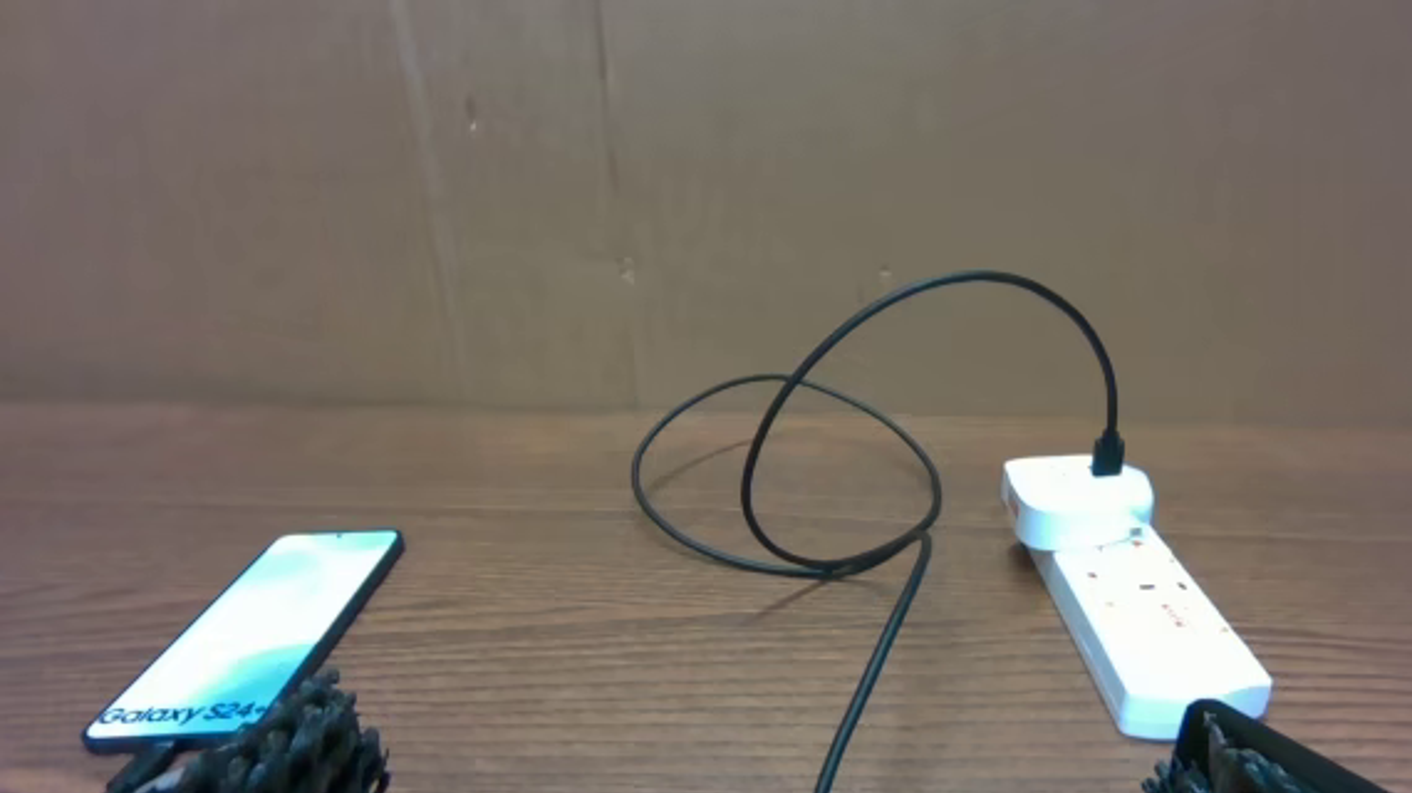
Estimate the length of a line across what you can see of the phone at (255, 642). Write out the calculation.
Actual size: about 15.3 cm
Edge pixels: (156, 742), (368, 530)
Size in pixels = sqrt((368 - 156)^2 + (742 - 530)^2) = 300 px
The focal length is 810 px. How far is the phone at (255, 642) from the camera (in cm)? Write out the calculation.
Depth = focal length * actual size / size in pixels = 810 * 15.3 / 300 = 41.3 cm
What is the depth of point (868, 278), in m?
0.59
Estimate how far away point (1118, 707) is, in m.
0.33
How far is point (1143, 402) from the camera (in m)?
0.61
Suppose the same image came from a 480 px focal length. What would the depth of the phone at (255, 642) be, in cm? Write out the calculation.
Depth = focal length * actual size / size in pixels = 480 * 15.3 / 300 = 24.5 cm
